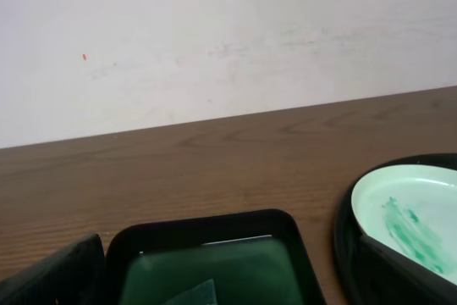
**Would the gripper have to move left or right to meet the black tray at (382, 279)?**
right

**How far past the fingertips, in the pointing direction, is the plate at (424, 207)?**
roughly 18.6 cm

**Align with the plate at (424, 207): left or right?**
right

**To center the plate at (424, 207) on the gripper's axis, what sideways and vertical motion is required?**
right 22.8 cm, then down 12.3 cm

